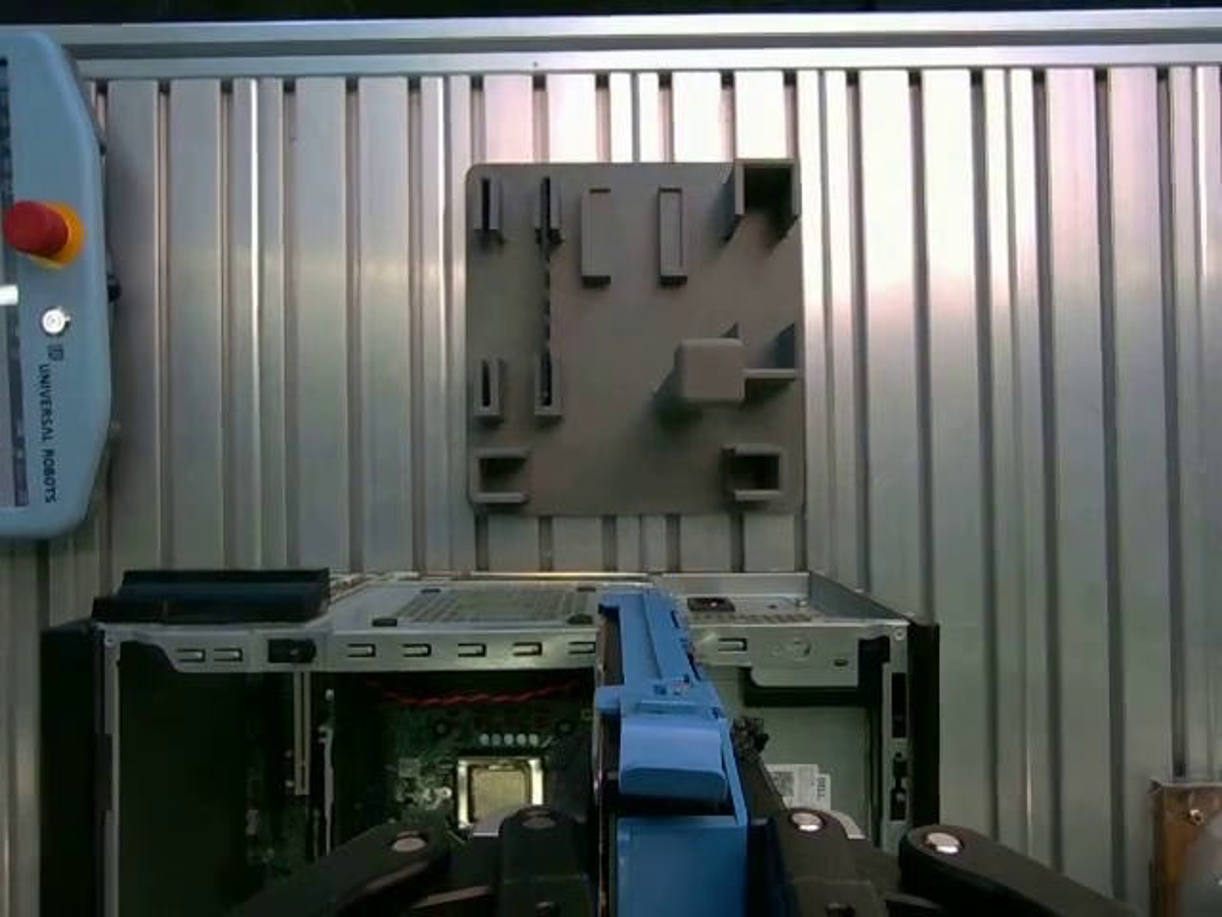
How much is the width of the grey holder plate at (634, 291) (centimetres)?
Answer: 19.8cm
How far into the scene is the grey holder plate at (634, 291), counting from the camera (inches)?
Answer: 18.2in
